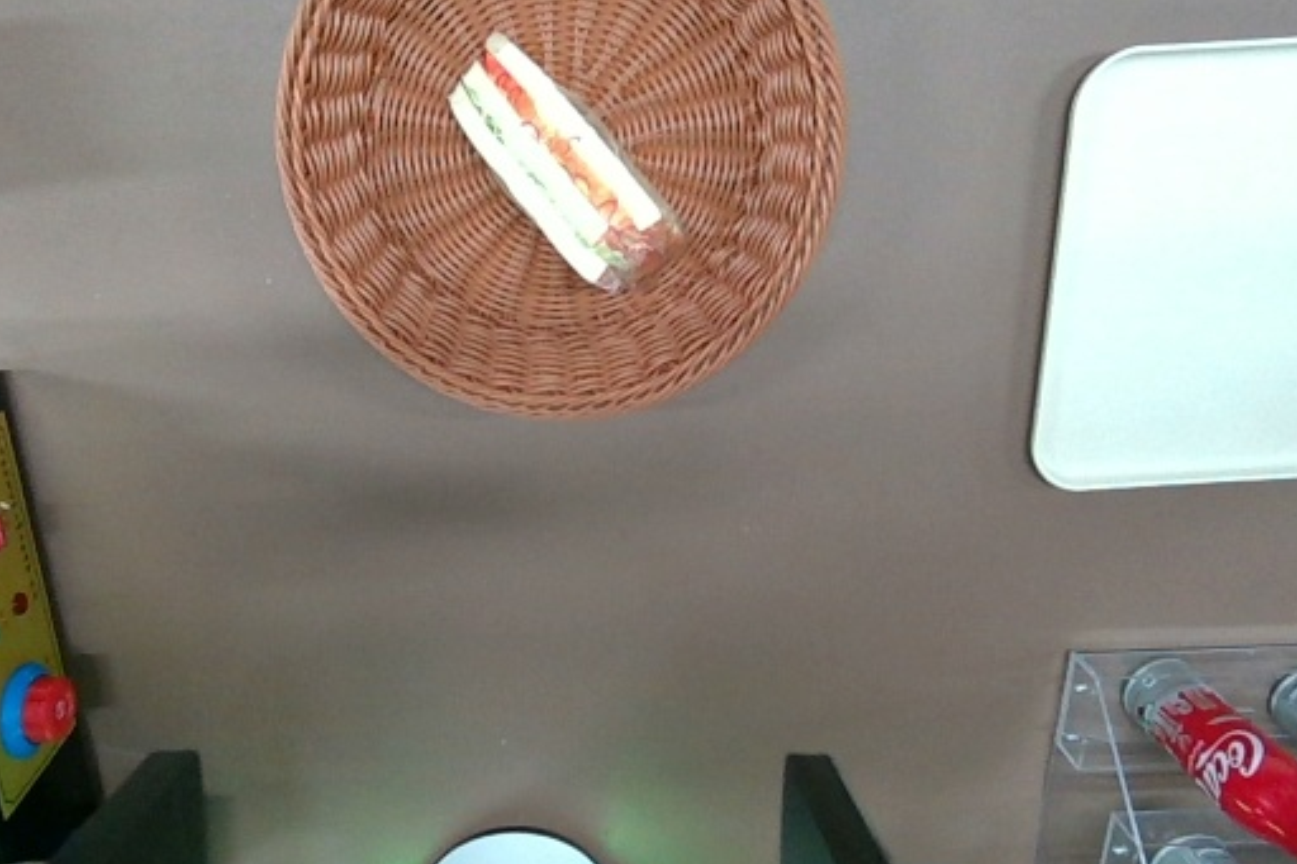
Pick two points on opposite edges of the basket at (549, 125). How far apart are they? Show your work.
Real size: about 28.9 cm
Edges: (277, 125), (842, 125)
Size in the image = 842 - 277 = 565 px
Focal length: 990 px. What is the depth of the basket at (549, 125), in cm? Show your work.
Distance from the camera = focal length * real size / size in the image = 990 * 28.9 / 565 = 50.6 cm
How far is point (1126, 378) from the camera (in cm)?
61.2
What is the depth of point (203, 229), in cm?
57.4
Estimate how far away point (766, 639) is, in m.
0.68
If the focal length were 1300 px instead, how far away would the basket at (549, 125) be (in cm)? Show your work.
Distance from the camera = focal length * real size / size in the image = 1300 * 28.9 / 565 = 66.5 cm
